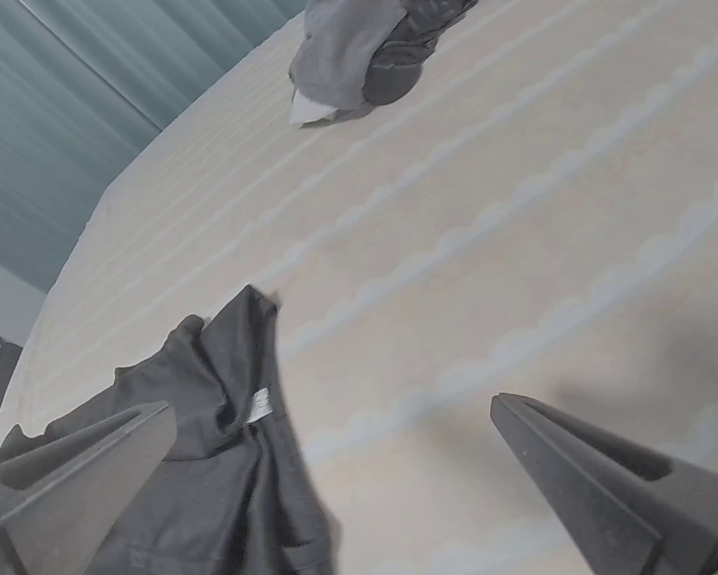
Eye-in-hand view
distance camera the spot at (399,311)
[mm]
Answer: 206 millimeters
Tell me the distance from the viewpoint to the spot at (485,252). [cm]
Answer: 19.3 centimeters
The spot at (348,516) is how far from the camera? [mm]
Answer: 161 millimeters
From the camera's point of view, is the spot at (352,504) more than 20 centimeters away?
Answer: no
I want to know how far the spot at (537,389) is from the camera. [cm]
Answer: 14.7 centimeters
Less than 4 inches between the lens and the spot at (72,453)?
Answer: yes
